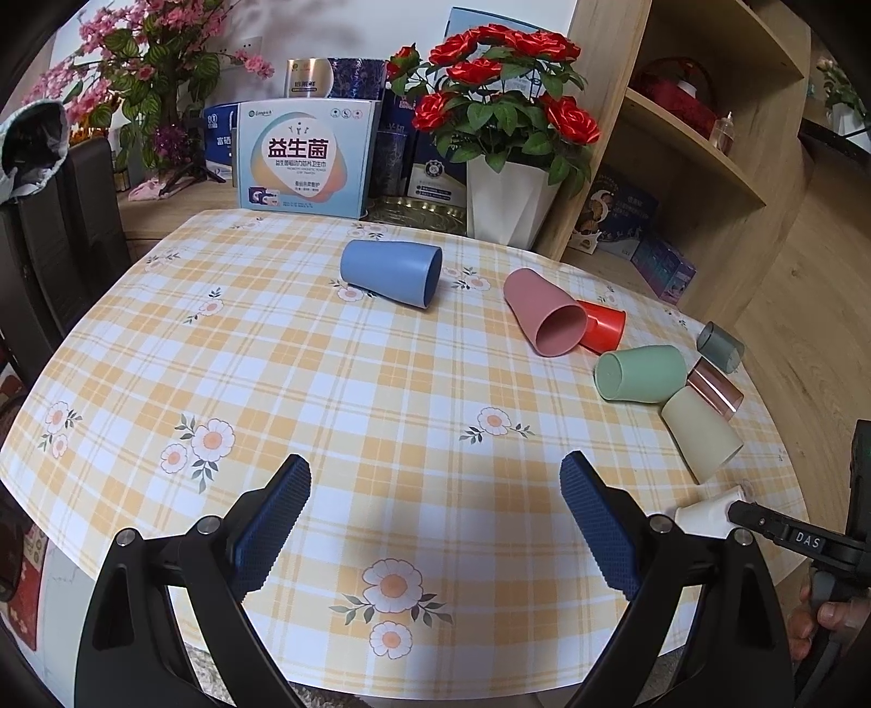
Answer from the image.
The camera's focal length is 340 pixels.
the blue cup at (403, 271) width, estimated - 6.3 cm
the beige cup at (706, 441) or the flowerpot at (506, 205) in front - the beige cup
